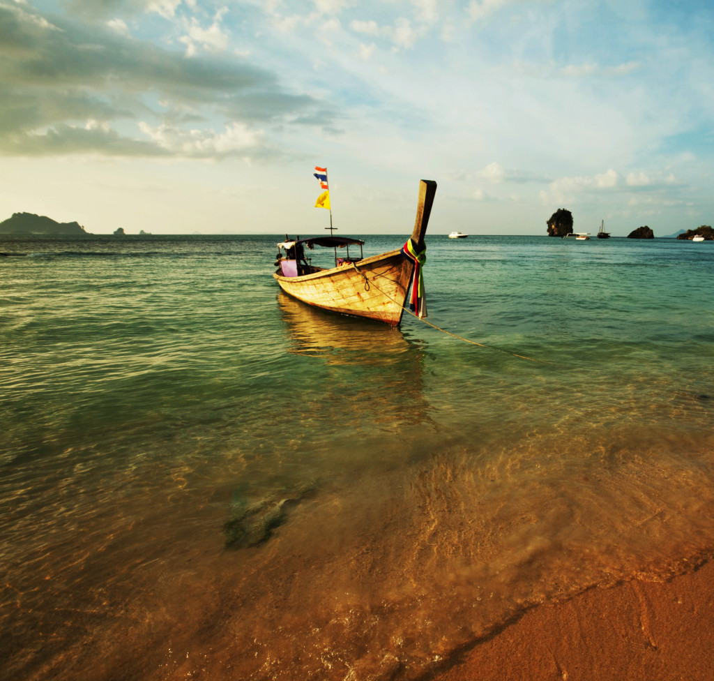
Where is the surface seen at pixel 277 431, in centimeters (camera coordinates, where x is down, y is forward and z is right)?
(133, 553, -116)

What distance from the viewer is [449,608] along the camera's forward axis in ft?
8.56

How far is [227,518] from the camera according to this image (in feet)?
12.2

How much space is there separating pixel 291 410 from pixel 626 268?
1461 inches

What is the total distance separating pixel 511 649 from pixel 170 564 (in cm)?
265

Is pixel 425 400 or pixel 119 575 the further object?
pixel 425 400

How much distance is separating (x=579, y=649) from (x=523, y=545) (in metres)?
0.87

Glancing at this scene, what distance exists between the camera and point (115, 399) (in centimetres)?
669

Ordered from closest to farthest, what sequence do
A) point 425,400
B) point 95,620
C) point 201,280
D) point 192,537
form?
point 95,620, point 192,537, point 425,400, point 201,280

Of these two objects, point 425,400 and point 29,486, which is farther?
point 425,400

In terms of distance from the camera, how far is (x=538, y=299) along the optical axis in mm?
17344

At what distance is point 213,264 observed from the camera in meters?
38.9

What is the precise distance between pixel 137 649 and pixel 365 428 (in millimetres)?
3574

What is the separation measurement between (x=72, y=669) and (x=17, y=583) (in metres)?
1.14

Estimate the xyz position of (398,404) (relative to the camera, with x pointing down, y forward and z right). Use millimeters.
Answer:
(1103, 6535, 717)

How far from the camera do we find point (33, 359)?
29.5ft

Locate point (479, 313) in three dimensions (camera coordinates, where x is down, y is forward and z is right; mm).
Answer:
(-1037, 14609, 4728)

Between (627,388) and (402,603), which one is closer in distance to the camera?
(402,603)

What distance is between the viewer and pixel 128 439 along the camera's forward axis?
5.37m

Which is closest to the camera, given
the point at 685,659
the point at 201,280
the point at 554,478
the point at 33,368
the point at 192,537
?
the point at 685,659

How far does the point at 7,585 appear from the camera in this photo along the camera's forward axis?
304cm

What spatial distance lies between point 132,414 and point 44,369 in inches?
154

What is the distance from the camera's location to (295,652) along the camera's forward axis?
2.40m
